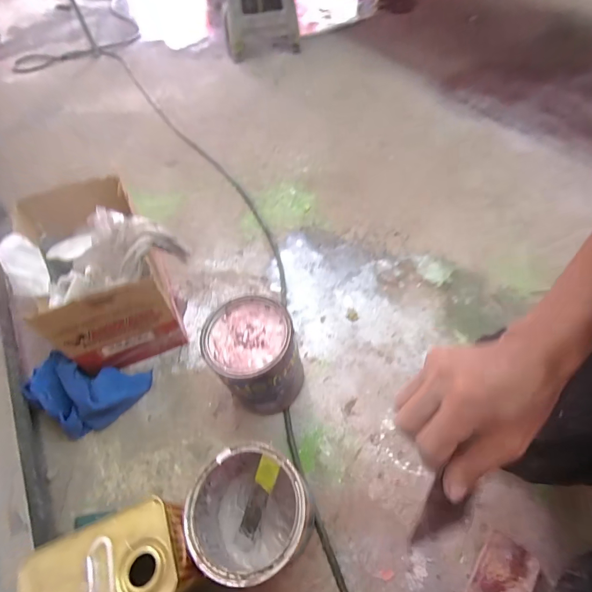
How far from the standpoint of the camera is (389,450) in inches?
26.60

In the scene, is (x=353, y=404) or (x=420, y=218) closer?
(x=353, y=404)

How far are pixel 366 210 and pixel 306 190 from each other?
0.204 m

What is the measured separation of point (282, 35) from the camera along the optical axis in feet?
5.343

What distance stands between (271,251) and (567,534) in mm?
849

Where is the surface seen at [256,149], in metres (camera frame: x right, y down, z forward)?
(-0.139, -0.514, 1.216)

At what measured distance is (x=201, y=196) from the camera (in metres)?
1.095

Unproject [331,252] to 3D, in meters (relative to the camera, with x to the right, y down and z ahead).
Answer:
(0.099, -0.120, 0.963)

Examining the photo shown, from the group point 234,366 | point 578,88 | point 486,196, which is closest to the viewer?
point 234,366

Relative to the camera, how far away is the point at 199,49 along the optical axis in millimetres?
1693

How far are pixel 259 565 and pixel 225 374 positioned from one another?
29.8cm

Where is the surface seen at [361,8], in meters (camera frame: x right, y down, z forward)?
(0.378, -1.649, 1.987)

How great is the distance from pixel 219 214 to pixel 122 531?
84.7cm

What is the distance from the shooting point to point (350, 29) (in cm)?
185.5

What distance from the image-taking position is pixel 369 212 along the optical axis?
102.8cm

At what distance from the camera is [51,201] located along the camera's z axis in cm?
73.6

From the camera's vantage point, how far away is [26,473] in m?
0.569

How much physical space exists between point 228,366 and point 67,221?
1.684 ft

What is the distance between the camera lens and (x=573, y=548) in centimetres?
57.7

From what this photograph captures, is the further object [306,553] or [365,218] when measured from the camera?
[365,218]

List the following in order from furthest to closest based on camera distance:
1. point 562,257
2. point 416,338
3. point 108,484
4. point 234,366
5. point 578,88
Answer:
1. point 578,88
2. point 562,257
3. point 416,338
4. point 108,484
5. point 234,366

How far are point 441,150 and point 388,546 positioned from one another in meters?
1.129

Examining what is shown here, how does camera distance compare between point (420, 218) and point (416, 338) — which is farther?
point (420, 218)
